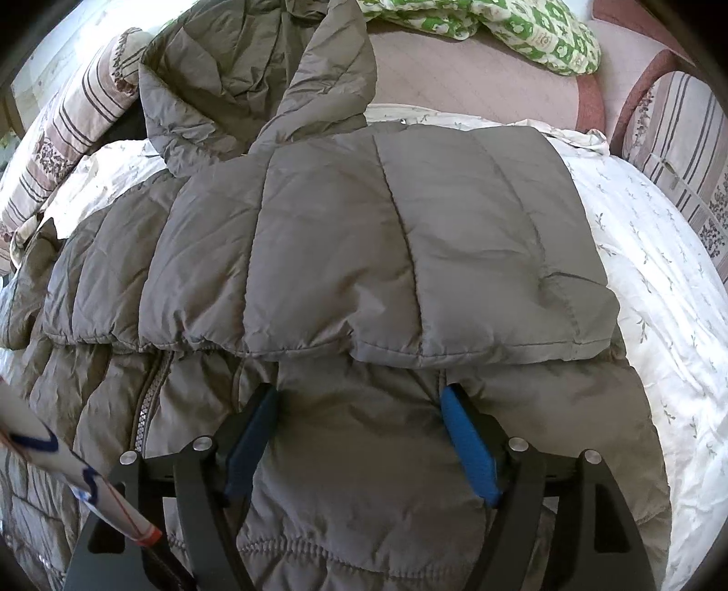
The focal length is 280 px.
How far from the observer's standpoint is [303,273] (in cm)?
10.9

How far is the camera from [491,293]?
0.335ft

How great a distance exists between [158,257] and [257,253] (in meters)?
0.065

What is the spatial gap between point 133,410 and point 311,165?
16.9cm

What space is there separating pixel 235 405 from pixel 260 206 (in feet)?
0.323

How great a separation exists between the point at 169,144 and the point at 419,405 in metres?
0.360

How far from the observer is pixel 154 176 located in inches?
9.52

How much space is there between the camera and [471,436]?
7.8cm

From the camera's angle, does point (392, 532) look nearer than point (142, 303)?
Yes

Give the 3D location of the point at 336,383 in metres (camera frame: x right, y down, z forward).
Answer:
(-0.009, 0.027, 0.106)

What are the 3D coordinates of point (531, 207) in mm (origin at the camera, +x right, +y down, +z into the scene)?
(91, -56, 121)

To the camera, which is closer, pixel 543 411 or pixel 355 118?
pixel 543 411

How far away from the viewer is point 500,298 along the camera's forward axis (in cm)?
10.1

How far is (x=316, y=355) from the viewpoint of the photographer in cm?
10.8

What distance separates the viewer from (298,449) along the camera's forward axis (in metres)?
0.092

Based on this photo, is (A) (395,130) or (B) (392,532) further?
(A) (395,130)

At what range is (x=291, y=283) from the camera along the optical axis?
4.24 inches

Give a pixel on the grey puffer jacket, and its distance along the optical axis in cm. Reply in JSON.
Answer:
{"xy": [364, 478], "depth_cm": 8.4}
